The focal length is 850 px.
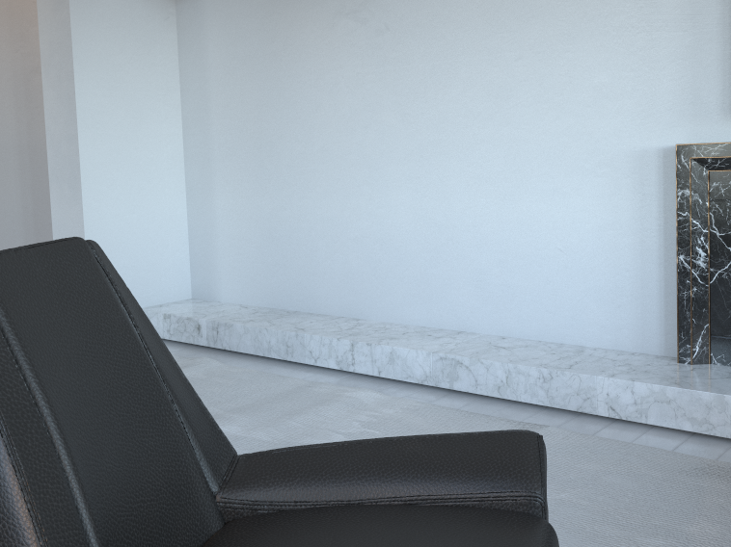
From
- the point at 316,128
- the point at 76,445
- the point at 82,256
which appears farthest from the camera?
the point at 316,128

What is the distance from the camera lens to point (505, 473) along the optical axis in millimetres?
1397

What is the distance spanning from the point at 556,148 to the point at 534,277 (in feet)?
1.72

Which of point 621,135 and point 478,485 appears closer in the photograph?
point 478,485

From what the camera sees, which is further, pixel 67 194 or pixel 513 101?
pixel 67 194

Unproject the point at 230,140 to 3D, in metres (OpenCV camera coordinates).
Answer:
(-0.71, -0.71, 4.47)

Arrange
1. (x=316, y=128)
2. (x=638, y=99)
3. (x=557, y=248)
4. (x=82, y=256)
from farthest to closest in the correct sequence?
(x=316, y=128)
(x=557, y=248)
(x=638, y=99)
(x=82, y=256)

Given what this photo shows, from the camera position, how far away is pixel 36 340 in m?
1.11

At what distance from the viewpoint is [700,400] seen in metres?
2.72

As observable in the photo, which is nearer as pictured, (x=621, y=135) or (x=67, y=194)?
(x=621, y=135)

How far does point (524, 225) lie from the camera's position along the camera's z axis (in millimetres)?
3452

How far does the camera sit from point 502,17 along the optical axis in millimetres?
3380

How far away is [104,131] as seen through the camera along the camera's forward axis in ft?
14.2

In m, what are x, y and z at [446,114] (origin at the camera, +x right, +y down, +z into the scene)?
(0.34, -0.68, 3.61)

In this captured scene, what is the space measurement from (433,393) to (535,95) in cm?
123

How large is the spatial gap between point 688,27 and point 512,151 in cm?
80

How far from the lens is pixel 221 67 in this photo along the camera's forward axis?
4447 millimetres

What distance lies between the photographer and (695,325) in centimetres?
301

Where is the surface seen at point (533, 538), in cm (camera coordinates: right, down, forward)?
(24, 39, 128)

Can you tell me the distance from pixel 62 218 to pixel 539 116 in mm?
2511

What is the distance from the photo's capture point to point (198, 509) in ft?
4.40

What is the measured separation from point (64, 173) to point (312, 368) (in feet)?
5.58

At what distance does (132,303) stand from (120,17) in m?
3.39
